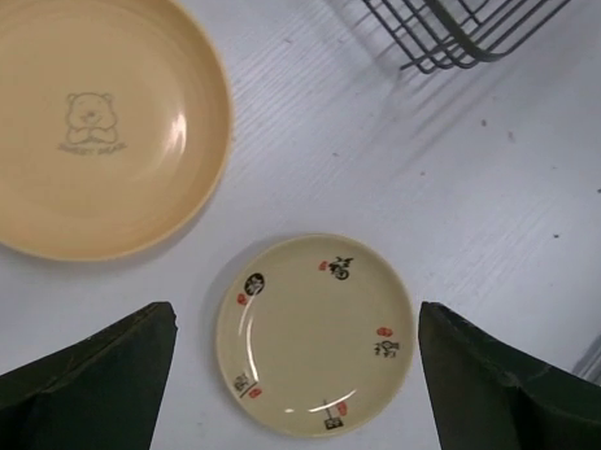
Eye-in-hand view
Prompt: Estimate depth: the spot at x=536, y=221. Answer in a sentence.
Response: The spot at x=536, y=221 appears at a camera distance of 43.1 cm.

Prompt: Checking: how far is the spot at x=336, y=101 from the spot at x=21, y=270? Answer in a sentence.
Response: The 3D distance between the spot at x=336, y=101 and the spot at x=21, y=270 comes to 26.1 cm.

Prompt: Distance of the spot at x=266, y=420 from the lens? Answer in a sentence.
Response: The spot at x=266, y=420 appears at a camera distance of 36.8 cm.

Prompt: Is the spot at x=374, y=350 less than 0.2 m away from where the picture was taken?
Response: Nope.

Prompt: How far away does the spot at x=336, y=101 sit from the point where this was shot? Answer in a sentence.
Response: From the viewpoint of this photo, the spot at x=336, y=101 is 40.4 cm away.

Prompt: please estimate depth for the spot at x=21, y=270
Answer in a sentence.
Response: From the lens, the spot at x=21, y=270 is about 35.2 cm away.

